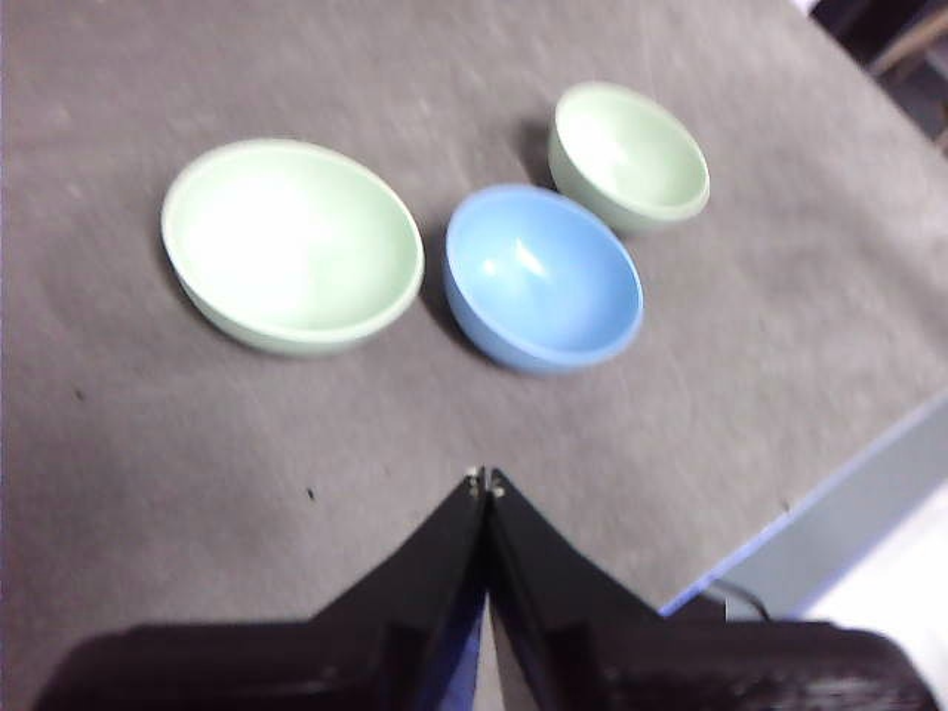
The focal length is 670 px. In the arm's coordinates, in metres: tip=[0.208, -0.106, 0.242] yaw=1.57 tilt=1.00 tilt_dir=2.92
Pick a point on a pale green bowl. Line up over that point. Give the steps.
Pale green bowl: at (291, 245)
Where the gripper would land: (321, 701)
Offset right in the image ~ -0.054 m
Offset up in the image ~ 0.250 m
Image right, in the arm's axes = (cos(yaw), sin(yaw)) = (cos(1.57), sin(1.57)) = (0.001, 1.000)
Image up, in the arm's axes = (-sin(yaw), cos(yaw)) = (-1.000, 0.001)
Move = offset right * image right + offset up * image up = -0.054 * (0.001, 1.000) + 0.250 * (-1.000, 0.001) = (-0.250, -0.054) m
New position = tip + move = (0.208, -0.106) + (-0.250, -0.054) = (-0.042, -0.160) m
Distance to move = sqrt((-0.250)**2 + (-0.054)**2) = 0.256 m
Lined up before moving (within 0.02 m)? 0.256 >= 0.02, so no
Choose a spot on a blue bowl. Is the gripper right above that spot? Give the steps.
Blue bowl: at (541, 282)
Where the gripper would land: (321, 701)
Offset right in the image ~ 0.117 m
Offset up in the image ~ 0.268 m
Image right, in the arm's axes = (cos(yaw), sin(yaw)) = (cos(1.57), sin(1.57)) = (0.001, 1.000)
Image up, in the arm's axes = (-sin(yaw), cos(yaw)) = (-1.000, 0.001)
Move = offset right * image right + offset up * image up = 0.117 * (0.001, 1.000) + 0.268 * (-1.000, 0.001) = (-0.268, 0.117) m
New position = tip + move = (0.208, -0.106) + (-0.268, 0.117) = (-0.060, 0.011) m
Distance to move = sqrt((-0.268)**2 + 0.117**2) = 0.292 m
Lined up (within 0.02 m)? 0.292 >= 0.02, so no
